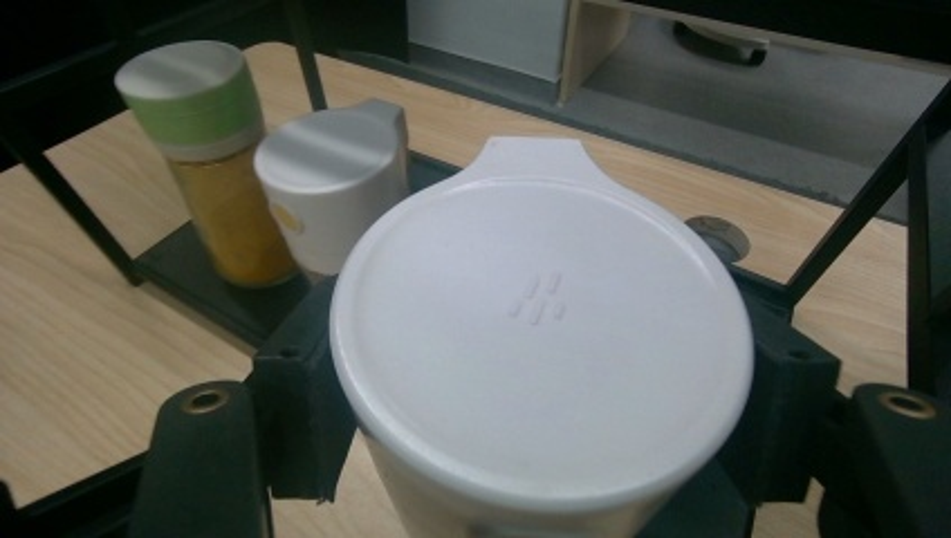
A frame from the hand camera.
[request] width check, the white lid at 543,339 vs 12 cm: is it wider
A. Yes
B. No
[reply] B.
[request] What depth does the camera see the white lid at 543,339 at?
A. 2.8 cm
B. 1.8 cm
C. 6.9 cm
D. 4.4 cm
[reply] C.
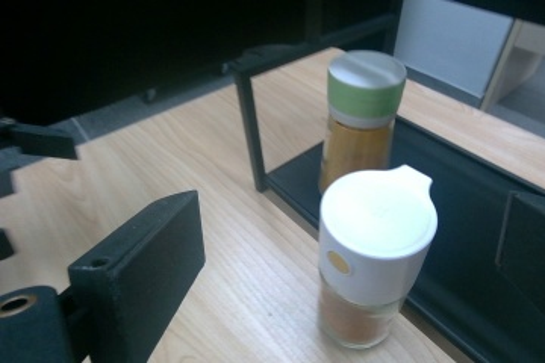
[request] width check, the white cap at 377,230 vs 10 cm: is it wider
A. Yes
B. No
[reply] B.
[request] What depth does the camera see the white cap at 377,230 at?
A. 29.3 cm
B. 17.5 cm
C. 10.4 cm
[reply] B.
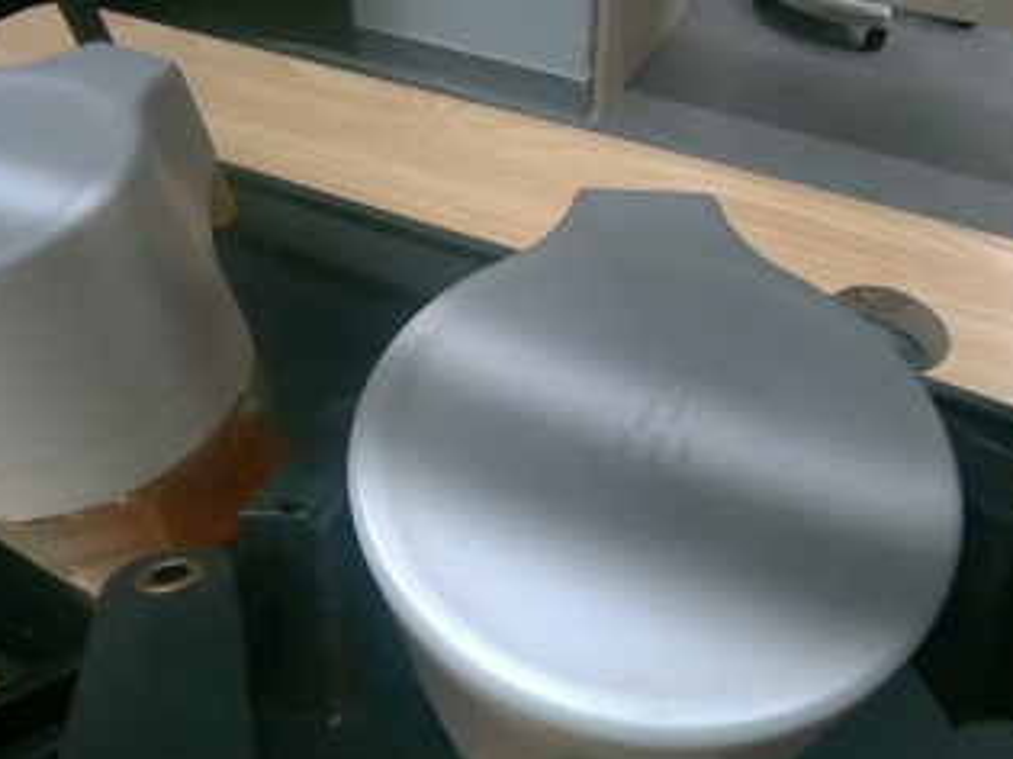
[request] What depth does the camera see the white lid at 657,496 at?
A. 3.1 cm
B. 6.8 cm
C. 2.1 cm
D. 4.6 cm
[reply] B.
